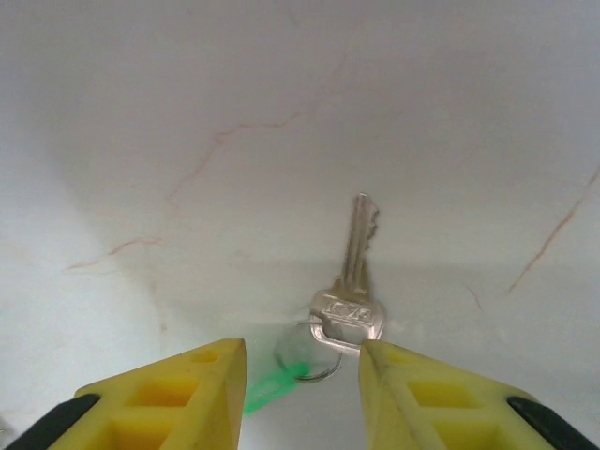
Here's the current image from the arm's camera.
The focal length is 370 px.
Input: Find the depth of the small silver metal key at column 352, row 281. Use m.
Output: Around 0.121 m.
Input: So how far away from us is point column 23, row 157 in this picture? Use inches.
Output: Roughly 5.4 in from the viewpoint.
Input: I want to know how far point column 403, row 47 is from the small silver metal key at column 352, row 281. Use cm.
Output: Roughly 7.2 cm in a straight line.
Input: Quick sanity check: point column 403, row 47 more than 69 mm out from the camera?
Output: Yep.
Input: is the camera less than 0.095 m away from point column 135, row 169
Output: Nope.
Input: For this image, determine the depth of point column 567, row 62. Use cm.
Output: Estimated at 9.5 cm.
